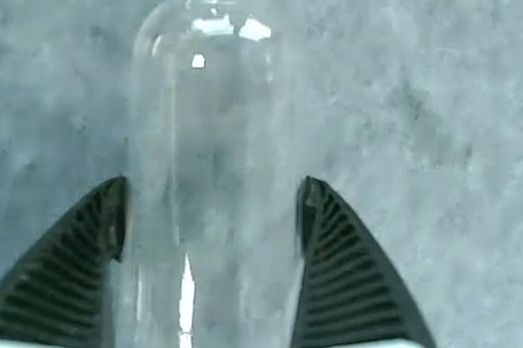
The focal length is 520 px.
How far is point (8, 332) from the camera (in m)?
0.08
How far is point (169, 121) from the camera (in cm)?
13.2
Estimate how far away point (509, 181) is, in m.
0.16
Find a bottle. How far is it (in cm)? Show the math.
Position in the image: (211, 270)
Edges: (130, 143), (287, 153)
Size in pixels = sqrt((287 - 130)**2 + (153 - 143)**2) = 157 px
Actual size ~ 4.2 cm
Distance = focal length * actual size / size in pixels = 520 * 4.2 / 157 = 13.9 cm
